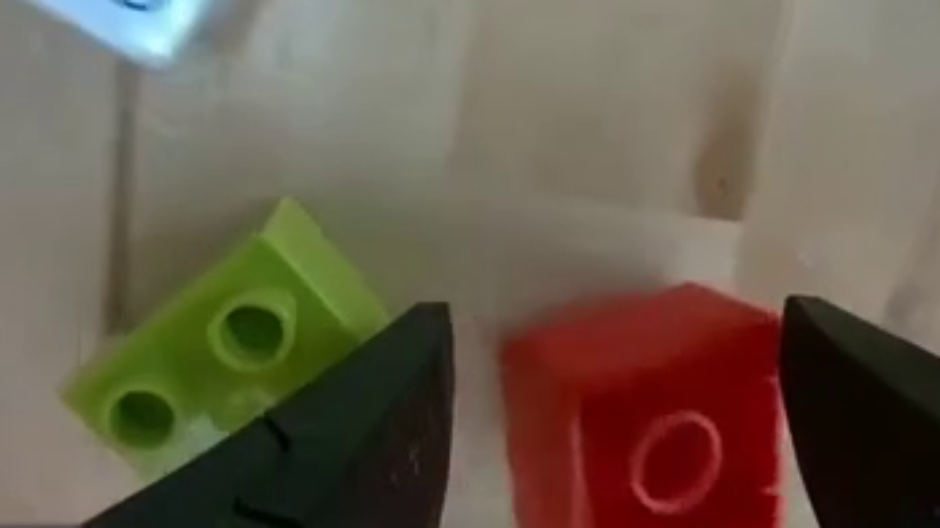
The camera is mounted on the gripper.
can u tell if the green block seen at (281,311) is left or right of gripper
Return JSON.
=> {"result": "left"}
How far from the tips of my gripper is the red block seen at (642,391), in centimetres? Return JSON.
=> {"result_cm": 0.7}
